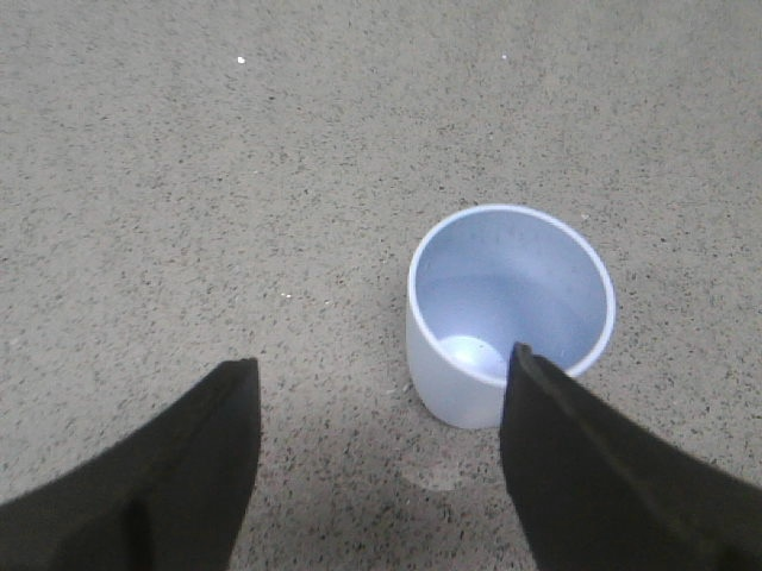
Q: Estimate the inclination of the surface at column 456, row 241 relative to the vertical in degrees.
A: 1
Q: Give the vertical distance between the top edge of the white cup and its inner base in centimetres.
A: 10.4
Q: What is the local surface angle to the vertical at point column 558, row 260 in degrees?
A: 2
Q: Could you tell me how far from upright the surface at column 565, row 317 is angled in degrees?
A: 3
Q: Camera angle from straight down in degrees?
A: 28
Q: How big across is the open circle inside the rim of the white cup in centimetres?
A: 7.3
